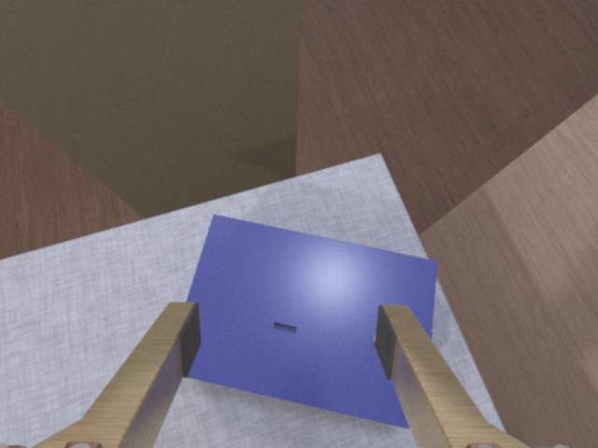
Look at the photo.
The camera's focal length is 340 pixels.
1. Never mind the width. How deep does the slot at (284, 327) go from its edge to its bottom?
0.010 m.
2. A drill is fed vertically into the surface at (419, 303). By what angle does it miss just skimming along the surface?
90 deg.
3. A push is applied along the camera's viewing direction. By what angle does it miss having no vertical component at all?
71 deg.
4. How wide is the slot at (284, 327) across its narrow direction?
0.005 m.
